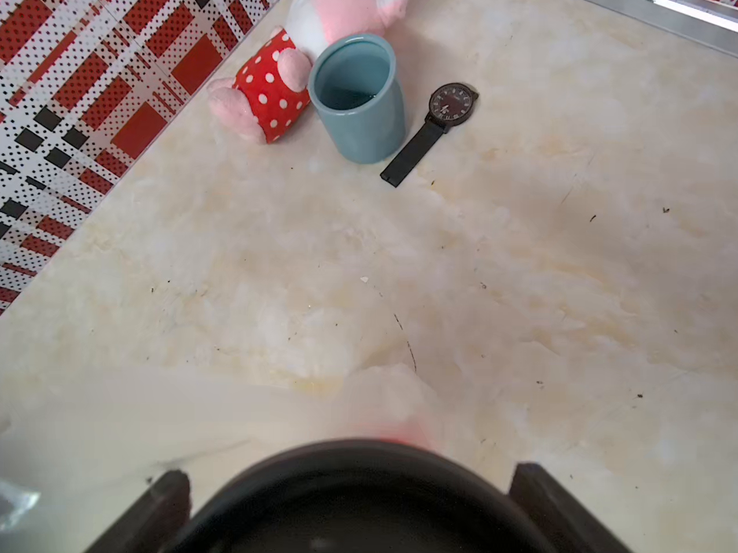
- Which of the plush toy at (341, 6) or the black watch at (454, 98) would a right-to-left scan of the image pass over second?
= the plush toy
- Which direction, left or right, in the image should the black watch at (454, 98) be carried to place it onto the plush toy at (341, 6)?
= left
